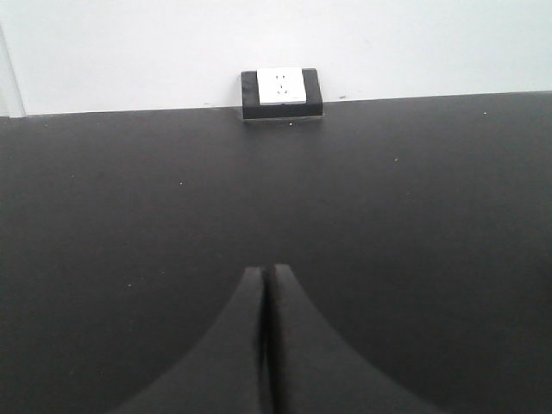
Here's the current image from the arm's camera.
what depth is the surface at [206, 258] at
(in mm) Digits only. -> 405
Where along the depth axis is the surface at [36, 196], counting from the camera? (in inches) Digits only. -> 20.9
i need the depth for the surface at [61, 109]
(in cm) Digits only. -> 84.5
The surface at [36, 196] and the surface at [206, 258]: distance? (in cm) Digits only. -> 26.5
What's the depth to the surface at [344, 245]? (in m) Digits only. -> 0.416
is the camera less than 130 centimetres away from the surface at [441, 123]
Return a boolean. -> true
